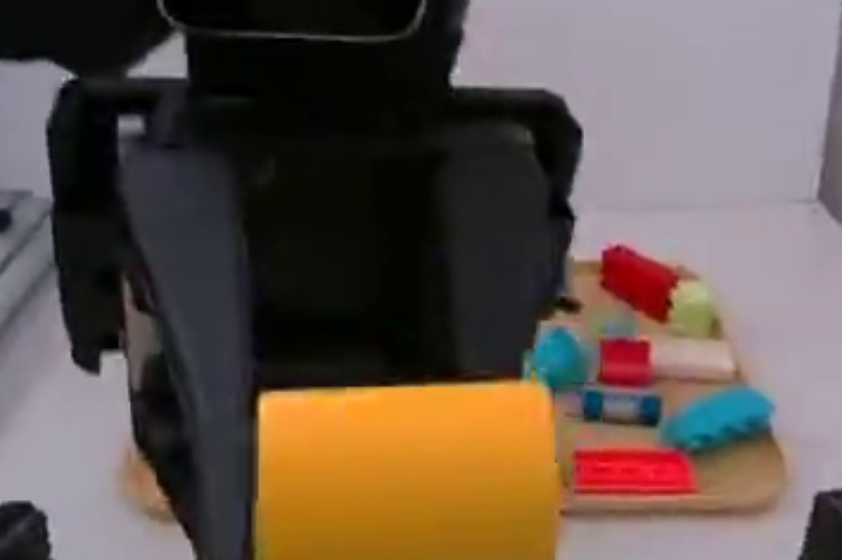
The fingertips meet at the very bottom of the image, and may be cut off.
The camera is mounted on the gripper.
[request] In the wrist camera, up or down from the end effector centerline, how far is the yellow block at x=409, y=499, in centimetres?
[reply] 0.2 up
